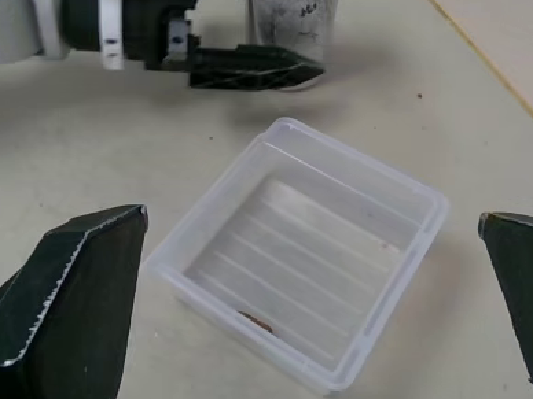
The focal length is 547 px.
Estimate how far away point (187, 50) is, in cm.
29.3
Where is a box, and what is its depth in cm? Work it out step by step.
Position in the image: (300, 246)
Edge pixels: (213, 186), (396, 304)
Apparent size = sqrt((396 - 213)^2 + (304 - 186)^2) = 218 px
Actual size: about 11.0 cm
Depth = focal length * actual size / apparent size = 547 * 11.0 / 218 = 27.6 cm
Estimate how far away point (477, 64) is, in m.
0.363
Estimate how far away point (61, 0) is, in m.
0.287
